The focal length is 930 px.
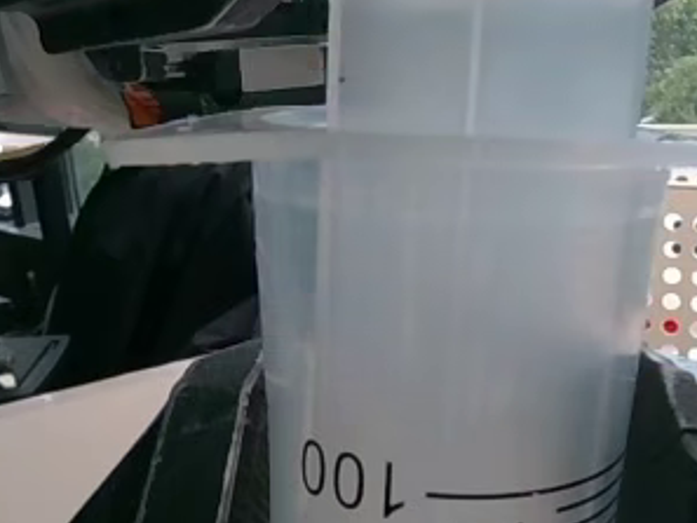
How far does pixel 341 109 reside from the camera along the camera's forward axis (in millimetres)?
75

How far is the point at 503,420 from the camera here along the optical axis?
2.96 inches

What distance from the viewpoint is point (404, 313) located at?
74 mm

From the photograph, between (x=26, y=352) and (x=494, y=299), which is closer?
(x=494, y=299)

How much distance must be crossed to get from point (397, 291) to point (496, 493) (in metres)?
0.019

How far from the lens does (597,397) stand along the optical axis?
78 millimetres

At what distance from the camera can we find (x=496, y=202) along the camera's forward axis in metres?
0.072

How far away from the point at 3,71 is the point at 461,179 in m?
0.176

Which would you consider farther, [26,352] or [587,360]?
[26,352]

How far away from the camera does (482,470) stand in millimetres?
76

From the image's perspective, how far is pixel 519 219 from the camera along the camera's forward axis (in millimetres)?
73

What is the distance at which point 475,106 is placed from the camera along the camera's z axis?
0.235ft

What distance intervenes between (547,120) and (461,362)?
0.020 m

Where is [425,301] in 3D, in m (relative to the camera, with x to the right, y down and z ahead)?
(0.006, 0.003, 0.074)

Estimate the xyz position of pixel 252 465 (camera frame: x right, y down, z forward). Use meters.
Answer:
(-0.008, 0.017, 0.077)

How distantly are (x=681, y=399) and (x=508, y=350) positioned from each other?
17 mm

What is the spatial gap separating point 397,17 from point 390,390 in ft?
0.095

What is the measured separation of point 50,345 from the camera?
38.51 inches

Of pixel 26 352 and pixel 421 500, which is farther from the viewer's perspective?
pixel 26 352

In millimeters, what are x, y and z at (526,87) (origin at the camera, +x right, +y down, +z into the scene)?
(13, -13, 71)
